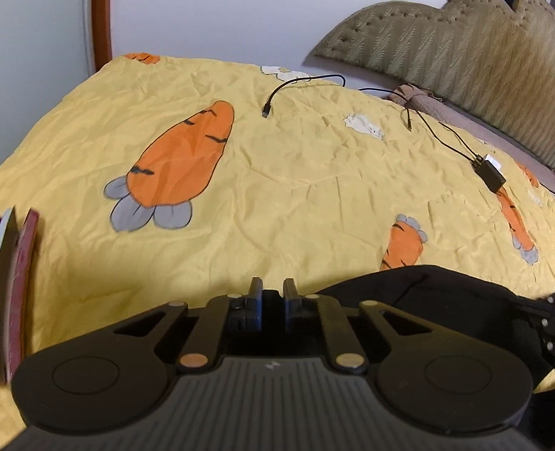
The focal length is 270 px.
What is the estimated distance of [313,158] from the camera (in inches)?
12.61

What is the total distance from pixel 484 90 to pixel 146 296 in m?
1.263

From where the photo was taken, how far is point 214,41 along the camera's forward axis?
2.370ft

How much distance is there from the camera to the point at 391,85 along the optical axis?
0.825 metres

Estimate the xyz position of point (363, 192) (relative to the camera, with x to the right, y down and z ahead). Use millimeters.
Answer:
(102, -39, 303)

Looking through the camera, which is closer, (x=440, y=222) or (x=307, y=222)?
(x=307, y=222)

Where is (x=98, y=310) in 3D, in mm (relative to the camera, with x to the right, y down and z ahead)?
(-132, 63, 157)

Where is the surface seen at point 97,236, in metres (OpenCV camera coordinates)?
(-0.154, 0.010, 0.191)

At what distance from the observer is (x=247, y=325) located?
3.70 inches

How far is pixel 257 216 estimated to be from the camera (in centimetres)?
24.5

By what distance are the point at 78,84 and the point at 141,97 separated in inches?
25.30

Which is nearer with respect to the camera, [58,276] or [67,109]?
[58,276]

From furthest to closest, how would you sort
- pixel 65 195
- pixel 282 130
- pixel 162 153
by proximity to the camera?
pixel 282 130 > pixel 162 153 > pixel 65 195

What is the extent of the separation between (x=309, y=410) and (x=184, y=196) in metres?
0.224

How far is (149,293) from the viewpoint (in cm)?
17.7

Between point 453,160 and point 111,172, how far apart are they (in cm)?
55.7

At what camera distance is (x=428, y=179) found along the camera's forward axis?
357 millimetres

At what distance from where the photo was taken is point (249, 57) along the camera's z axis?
77.8cm

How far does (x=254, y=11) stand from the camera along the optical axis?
2.122 feet

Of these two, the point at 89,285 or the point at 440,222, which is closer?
the point at 89,285

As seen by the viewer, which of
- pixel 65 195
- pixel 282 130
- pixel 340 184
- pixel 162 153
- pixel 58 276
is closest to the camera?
pixel 58 276

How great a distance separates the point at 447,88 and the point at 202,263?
42.56 inches

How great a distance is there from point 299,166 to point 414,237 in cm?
15.7
